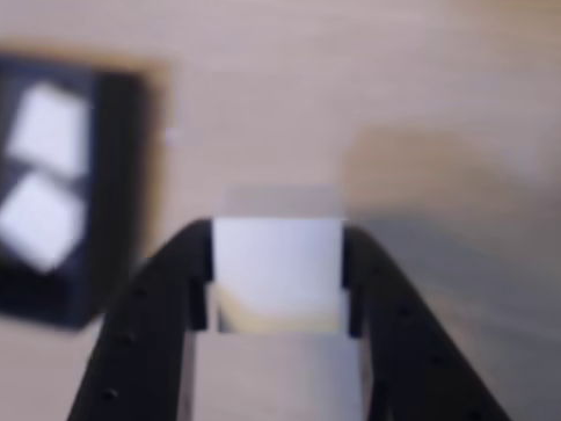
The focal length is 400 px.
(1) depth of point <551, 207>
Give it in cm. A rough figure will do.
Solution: 18 cm.
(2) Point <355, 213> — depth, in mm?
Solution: 187 mm.
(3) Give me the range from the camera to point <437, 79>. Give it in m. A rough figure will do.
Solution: 0.18 m.
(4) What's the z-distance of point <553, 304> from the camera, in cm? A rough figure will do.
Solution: 18 cm.
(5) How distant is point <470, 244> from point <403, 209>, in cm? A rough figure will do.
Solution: 3 cm.
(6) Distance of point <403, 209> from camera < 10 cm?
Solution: No.
